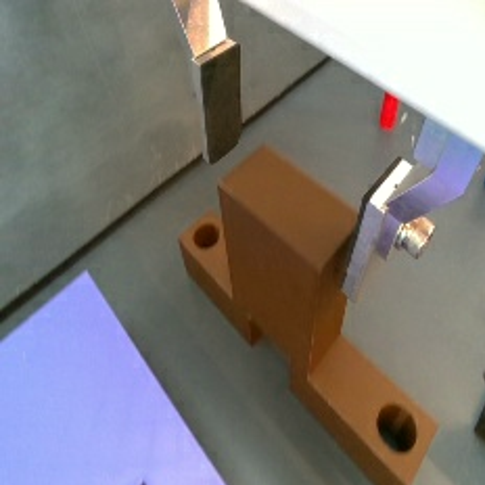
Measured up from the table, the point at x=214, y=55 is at 0.129 metres.
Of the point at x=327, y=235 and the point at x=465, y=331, the point at x=327, y=235 is higher.
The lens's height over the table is 0.196 metres.
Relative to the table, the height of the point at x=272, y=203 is 0.099 metres.
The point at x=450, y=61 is 0.166 metres above the table.
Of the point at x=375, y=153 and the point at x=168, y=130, the point at x=375, y=153 is lower.
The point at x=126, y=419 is 0.054 metres above the table.
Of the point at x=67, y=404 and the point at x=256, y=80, the point at x=67, y=404 is higher.
